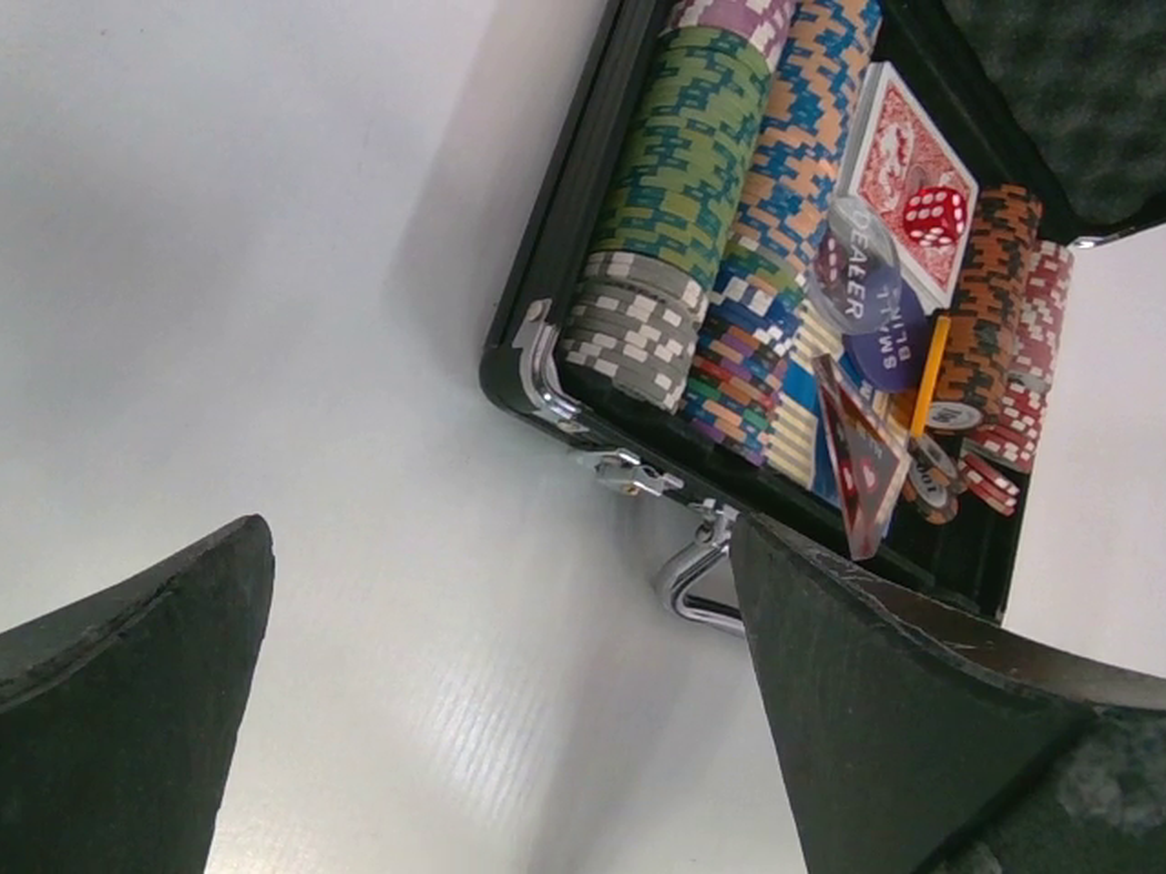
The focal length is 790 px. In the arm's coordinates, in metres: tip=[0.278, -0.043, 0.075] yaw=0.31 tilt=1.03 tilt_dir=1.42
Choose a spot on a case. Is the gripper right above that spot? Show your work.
Case: pixel (1104, 104)
Spot straight below the gripper: (347, 508)
Offset right in the image ≈ 0.314 m
Offset up in the image ≈ 0.159 m
Image right, in the arm's axes = (cos(yaw), sin(yaw)) = (cos(0.31), sin(0.31)) = (0.952, 0.305)
Image up, in the arm's axes = (-sin(yaw), cos(yaw)) = (-0.305, 0.952)
Move = offset right × image right + offset up × image up = 0.314 × (0.952, 0.305) + 0.159 × (-0.305, 0.952) = (0.250, 0.247) m
Goal = tip + move = (0.278, -0.043) + (0.250, 0.247) = (0.528, 0.204) m
Length of the move = √(0.250² + 0.247²) = 0.351 m
Lined up (within 0.02 m)? 0.351 ≥ 0.02, so no
